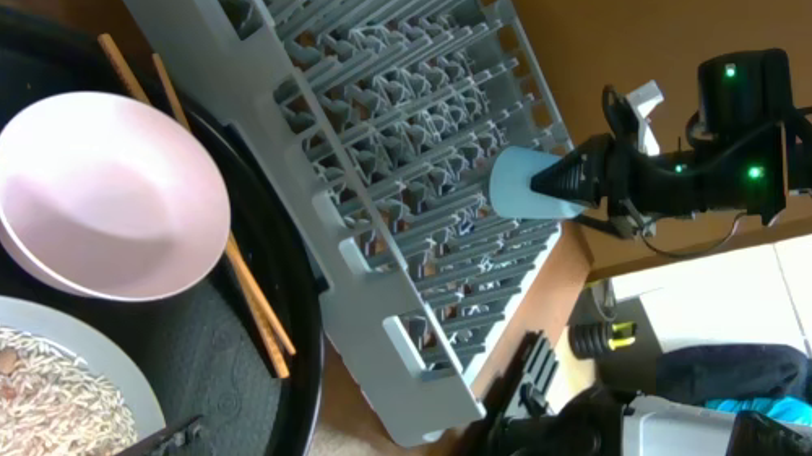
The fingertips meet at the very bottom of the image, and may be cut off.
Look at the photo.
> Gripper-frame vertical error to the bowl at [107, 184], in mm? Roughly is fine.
down by 31
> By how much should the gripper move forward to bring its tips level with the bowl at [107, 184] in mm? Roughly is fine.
240
